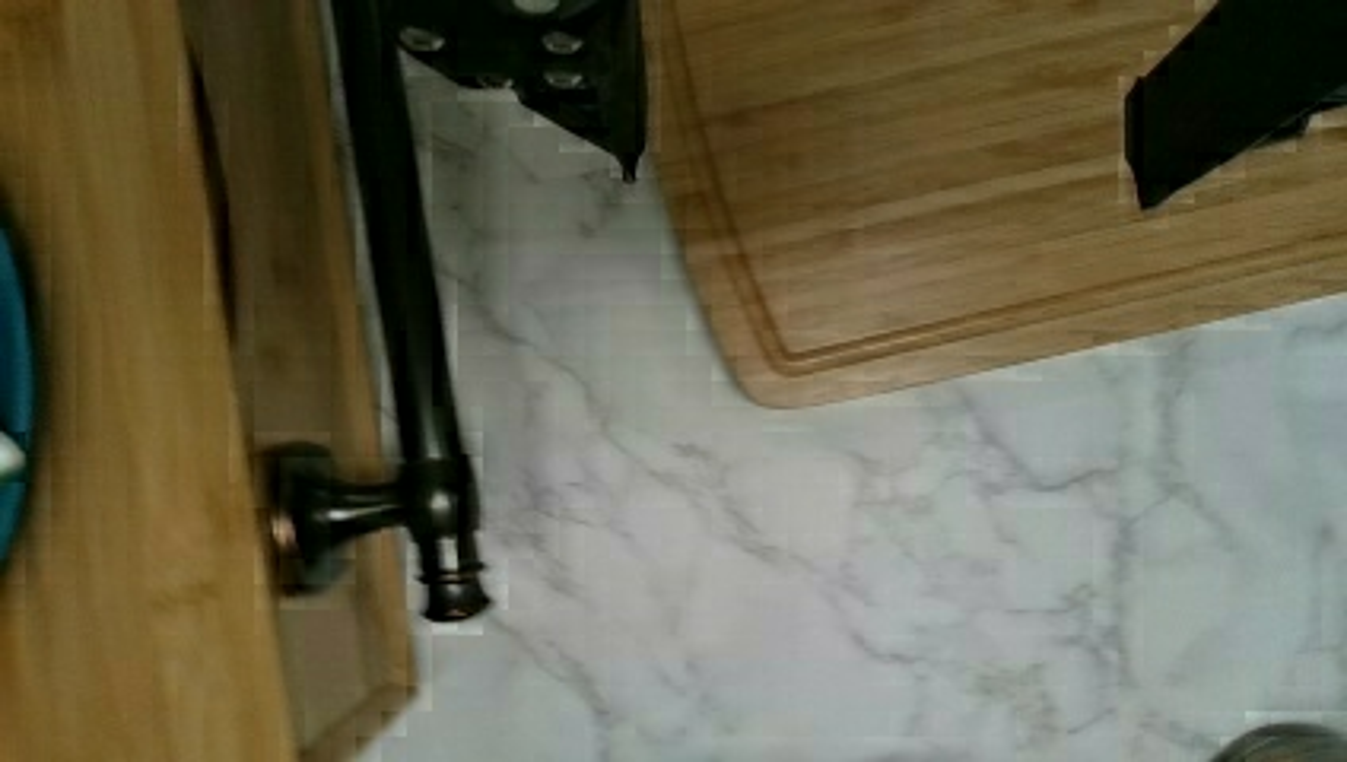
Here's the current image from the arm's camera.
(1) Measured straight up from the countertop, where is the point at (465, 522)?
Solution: 3.5 in
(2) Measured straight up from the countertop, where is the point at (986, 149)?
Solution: 0.8 in
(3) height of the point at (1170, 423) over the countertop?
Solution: 0.0 in
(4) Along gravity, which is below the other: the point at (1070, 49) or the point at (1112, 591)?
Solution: the point at (1112, 591)
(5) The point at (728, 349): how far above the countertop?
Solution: 0.7 in
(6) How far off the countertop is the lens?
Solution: 17.0 in
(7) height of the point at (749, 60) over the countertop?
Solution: 0.7 in
